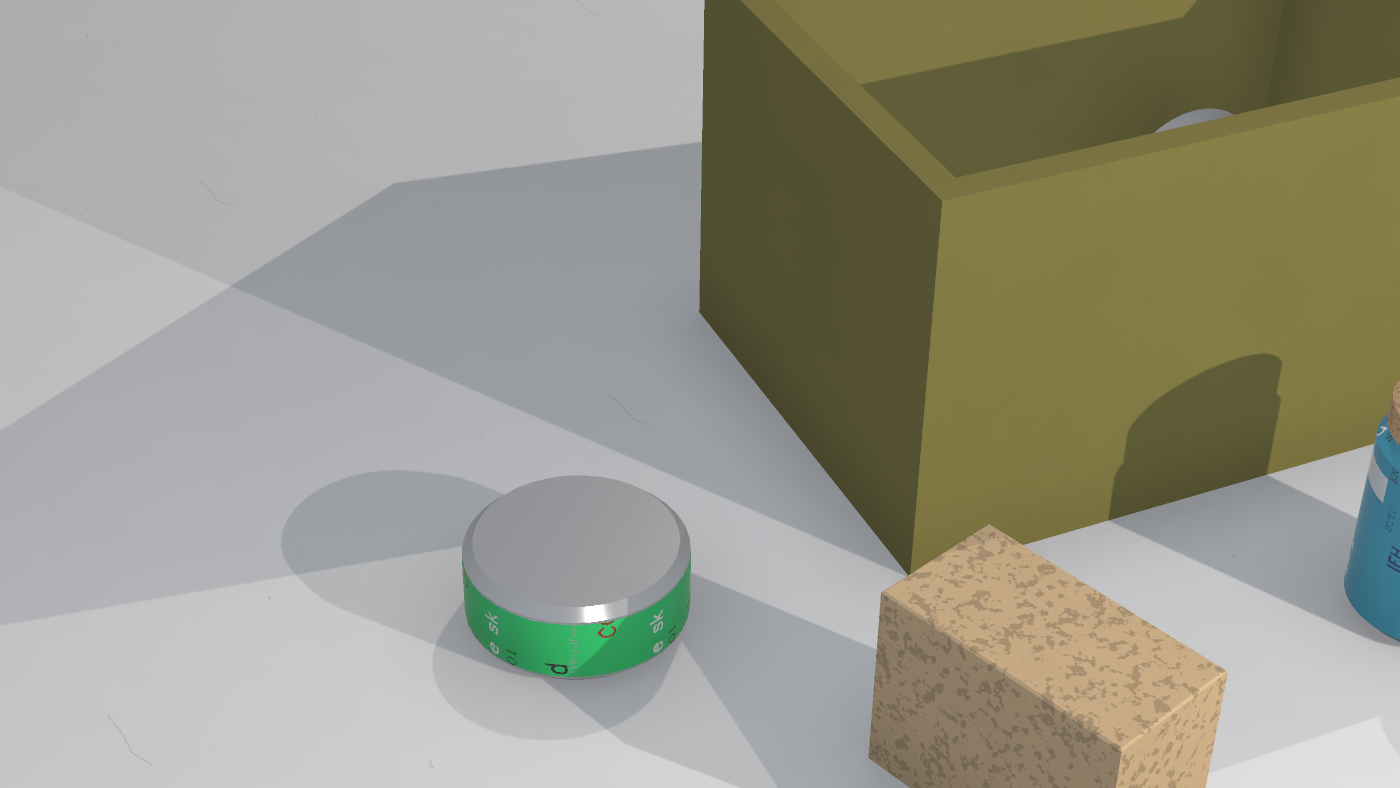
Give the depth of the can at 576,577 relative to the camera. Use a full sentence.
The distance from the camera to the can at 576,577 is 86.7 cm.
how far away is the box at 1032,681 from the camera in this shot
Use a full sentence.
The distance between the lens and the box at 1032,681 is 76.2 cm.
Please give distance of the can at 576,577 from the spot at pixel 650,339. Use a full sentence.
The actual distance between the can at 576,577 and the spot at pixel 650,339 is close to 20.8 cm.
I want to know how far the spot at pixel 650,339 is from the camera. Use a full sentence.
Seen from the camera, the spot at pixel 650,339 lies at a depth of 105.3 cm.
